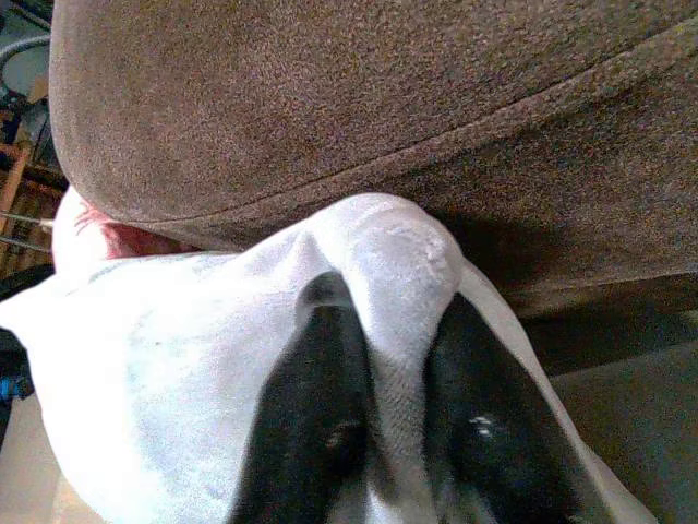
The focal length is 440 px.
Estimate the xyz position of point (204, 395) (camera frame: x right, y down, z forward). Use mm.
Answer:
(-36, 35, 112)

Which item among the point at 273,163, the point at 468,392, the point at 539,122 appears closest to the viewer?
the point at 468,392

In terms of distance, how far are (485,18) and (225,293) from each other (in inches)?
3.66

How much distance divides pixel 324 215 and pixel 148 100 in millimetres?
86

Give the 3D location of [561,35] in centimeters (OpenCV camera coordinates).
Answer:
(3.7, -3.9, 7.6)

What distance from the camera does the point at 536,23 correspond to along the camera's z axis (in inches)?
3.02

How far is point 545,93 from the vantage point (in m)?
0.084

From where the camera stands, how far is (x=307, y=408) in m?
0.061

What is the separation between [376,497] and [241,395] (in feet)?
0.161

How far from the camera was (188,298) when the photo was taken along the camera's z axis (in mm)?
135

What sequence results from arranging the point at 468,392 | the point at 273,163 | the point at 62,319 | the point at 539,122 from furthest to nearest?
1. the point at 62,319
2. the point at 273,163
3. the point at 539,122
4. the point at 468,392

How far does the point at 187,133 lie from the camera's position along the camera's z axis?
144 millimetres

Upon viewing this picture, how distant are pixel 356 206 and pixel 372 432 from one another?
0.051 metres

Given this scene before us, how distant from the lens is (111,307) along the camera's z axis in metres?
0.166

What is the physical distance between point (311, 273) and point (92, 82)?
0.459 feet

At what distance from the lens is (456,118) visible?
9.2 centimetres

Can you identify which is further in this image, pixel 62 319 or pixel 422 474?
pixel 62 319

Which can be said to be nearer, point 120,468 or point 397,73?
point 397,73

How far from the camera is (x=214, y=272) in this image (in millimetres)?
143

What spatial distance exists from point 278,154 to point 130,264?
0.356 ft

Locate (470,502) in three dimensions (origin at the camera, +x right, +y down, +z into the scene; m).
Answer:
(0.017, 0.034, 0.061)

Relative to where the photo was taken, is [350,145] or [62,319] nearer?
[350,145]

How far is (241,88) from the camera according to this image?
0.399 ft
